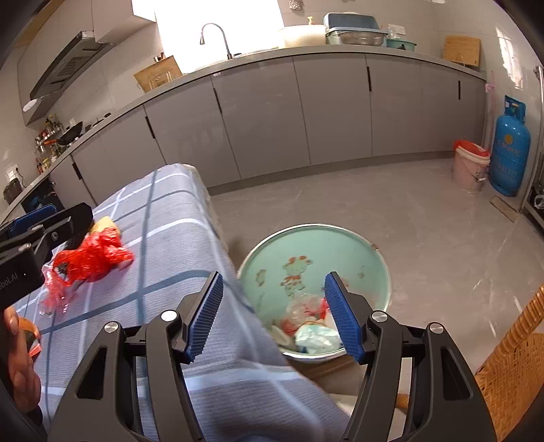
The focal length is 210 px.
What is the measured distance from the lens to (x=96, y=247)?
0.648ft

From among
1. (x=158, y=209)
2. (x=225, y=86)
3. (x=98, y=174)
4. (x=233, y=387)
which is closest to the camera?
(x=233, y=387)

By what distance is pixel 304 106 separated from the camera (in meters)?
0.977

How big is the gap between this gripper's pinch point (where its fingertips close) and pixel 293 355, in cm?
14.2

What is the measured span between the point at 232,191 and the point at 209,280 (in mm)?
1244

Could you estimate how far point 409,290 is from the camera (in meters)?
0.584

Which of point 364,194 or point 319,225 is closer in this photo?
point 319,225

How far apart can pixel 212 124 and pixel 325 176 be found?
72.4 centimetres

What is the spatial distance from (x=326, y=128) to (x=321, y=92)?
214mm

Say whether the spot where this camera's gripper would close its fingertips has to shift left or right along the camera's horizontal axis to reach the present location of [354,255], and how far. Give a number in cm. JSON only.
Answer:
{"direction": "right", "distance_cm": 13.6}

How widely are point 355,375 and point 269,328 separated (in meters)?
0.310

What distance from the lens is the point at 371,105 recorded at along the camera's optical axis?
0.957 meters

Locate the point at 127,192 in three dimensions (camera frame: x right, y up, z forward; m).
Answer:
(-0.349, 0.073, 0.414)

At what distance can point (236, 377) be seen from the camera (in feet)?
0.358

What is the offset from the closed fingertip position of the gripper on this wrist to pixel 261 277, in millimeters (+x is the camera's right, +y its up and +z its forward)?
(-20, -57, 227)

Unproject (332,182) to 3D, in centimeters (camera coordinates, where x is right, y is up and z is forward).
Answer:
(34.6, 23.7, 116.5)

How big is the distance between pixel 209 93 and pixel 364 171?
1006 mm

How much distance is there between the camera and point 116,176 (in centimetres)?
114.5

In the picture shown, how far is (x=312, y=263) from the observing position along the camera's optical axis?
1.318ft

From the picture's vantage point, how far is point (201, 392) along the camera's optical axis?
0.321ft

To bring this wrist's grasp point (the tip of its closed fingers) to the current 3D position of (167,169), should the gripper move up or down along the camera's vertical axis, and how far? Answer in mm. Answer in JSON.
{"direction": "up", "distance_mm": 169}

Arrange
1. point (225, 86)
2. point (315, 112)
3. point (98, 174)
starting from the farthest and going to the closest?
1. point (98, 174)
2. point (315, 112)
3. point (225, 86)

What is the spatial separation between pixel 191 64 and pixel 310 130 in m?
1.071

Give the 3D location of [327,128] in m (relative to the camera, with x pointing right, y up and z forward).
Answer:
(0.306, 0.528, 1.061)

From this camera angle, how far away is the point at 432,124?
985 mm

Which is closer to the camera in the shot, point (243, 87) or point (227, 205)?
point (243, 87)
